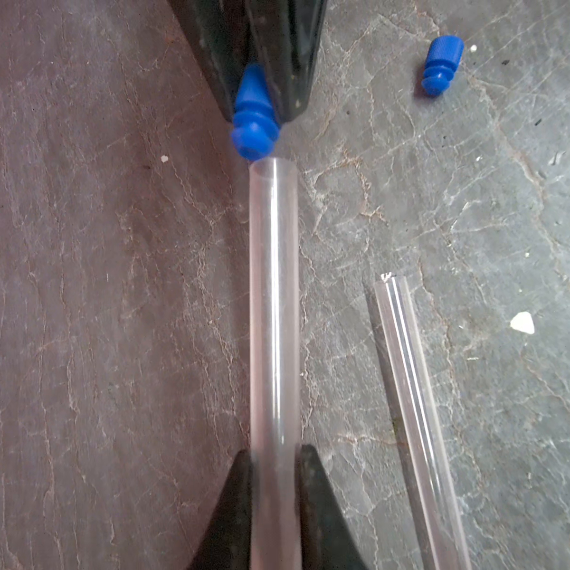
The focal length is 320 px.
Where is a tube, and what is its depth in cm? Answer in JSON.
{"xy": [394, 299], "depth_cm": 16.1}
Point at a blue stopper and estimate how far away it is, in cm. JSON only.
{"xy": [445, 54], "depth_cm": 15.1}
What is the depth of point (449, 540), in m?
0.140
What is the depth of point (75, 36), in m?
0.313
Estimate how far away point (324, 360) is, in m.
0.173
